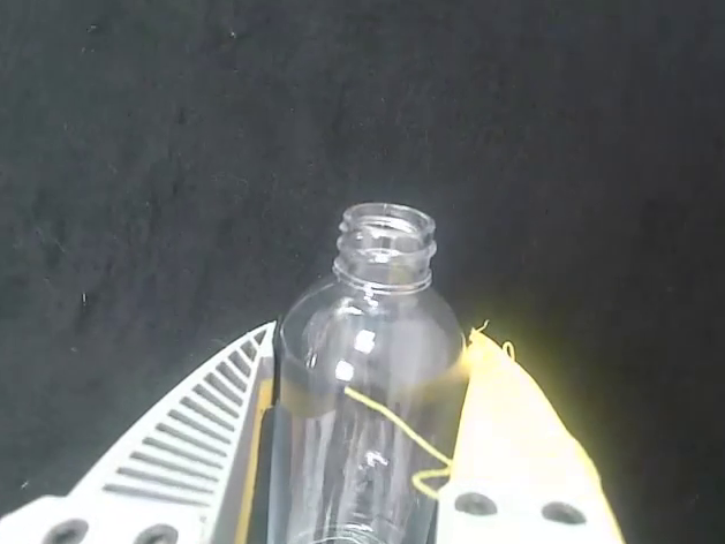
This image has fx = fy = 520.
**Estimate the camera's range to pixel 316,106. Round it. Reply in plain English.**
The distance between the lens and pixel 316,106 is 8 inches.

**the camera and pixel 641,66 less than 10 inches apart? True or false?**
true

**Camera distance of pixel 81,159? Round it. Reply in plain English.**
Looking through the camera, pixel 81,159 is about 8 inches away.

**Measure the straight-line distance from pixel 597,456 to pixel 316,106. Round it. Reply in plain English.**
The distance separating pixel 597,456 and pixel 316,106 is roughly 7 inches.

